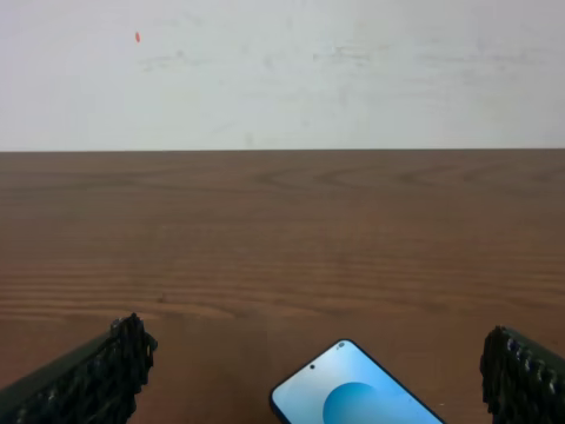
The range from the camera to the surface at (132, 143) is 62.1 centimeters.
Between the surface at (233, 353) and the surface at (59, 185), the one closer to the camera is the surface at (233, 353).
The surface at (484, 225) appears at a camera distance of 42.0 centimeters.
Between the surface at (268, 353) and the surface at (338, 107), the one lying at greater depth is the surface at (338, 107).
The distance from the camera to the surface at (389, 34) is 52.5 centimeters.
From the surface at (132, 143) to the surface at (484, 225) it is 52.2 centimeters.
